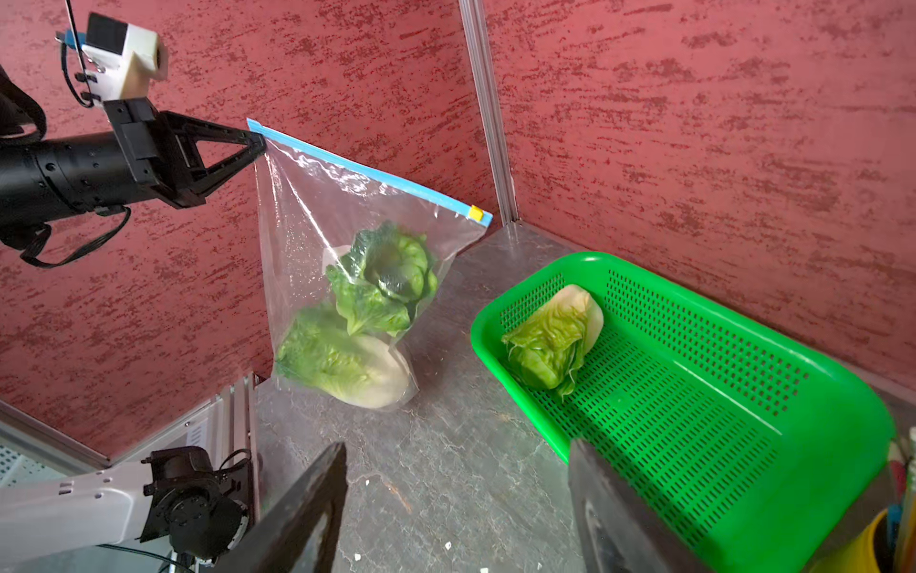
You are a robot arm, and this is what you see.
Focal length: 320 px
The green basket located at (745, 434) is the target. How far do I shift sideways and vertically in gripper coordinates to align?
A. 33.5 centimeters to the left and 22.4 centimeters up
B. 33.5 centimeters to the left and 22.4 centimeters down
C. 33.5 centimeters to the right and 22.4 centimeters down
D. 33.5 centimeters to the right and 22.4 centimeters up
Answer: C.
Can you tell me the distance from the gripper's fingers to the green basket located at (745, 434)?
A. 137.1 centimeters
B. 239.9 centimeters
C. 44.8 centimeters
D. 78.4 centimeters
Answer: C.
